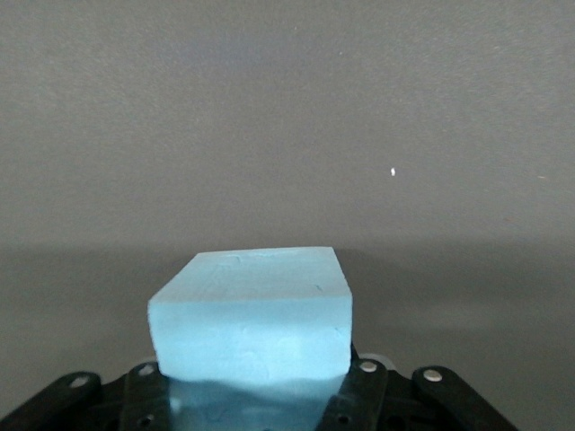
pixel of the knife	Knife not visible.
